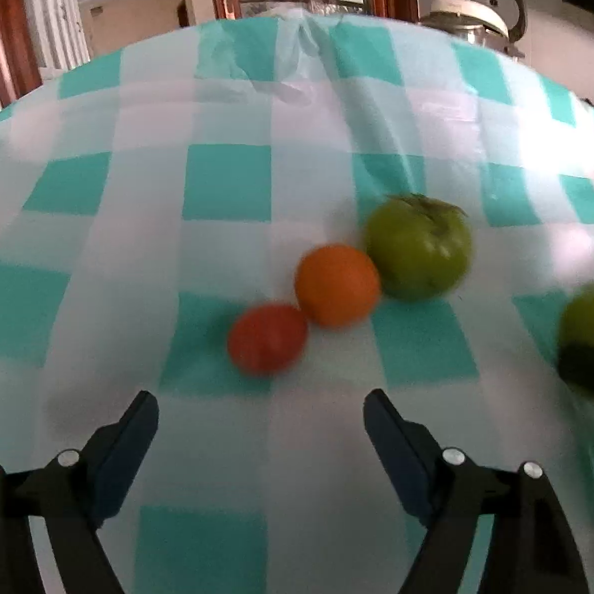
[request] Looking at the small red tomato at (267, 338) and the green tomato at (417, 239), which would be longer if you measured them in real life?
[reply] The green tomato
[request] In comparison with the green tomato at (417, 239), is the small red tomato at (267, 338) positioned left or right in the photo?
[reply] Left
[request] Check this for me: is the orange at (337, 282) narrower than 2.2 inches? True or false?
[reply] True
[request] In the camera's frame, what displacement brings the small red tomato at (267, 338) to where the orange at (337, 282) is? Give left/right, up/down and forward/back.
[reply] Right by 1.3 inches, then up by 1.0 inches, then forward by 0.3 inches
